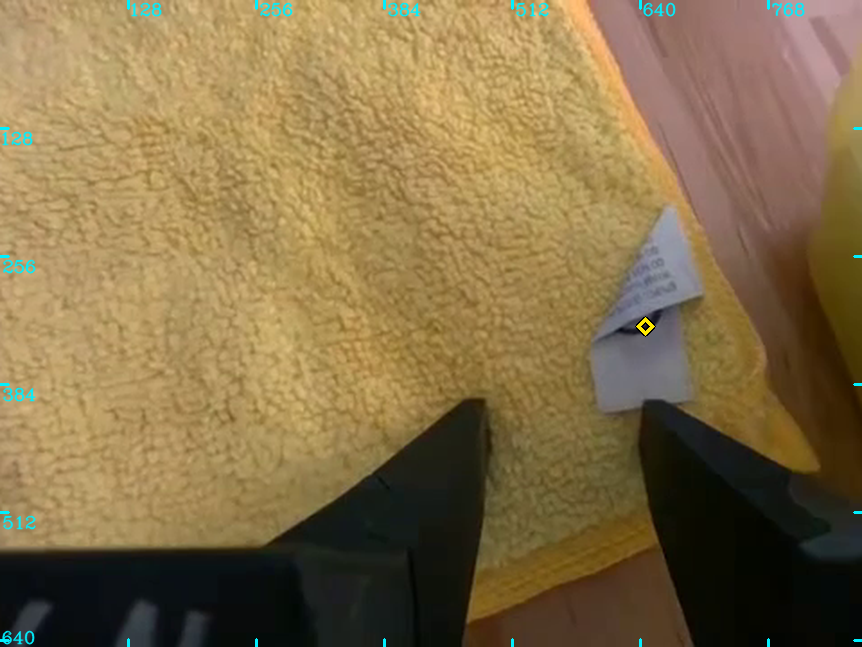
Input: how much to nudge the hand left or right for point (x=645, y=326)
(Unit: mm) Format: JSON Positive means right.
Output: {"right_mm": 14}
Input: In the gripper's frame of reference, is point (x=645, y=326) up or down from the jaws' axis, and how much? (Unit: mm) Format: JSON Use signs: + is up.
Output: {"up_mm": 17}
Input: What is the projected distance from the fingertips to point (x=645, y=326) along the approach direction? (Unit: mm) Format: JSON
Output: {"result_mm": 8}
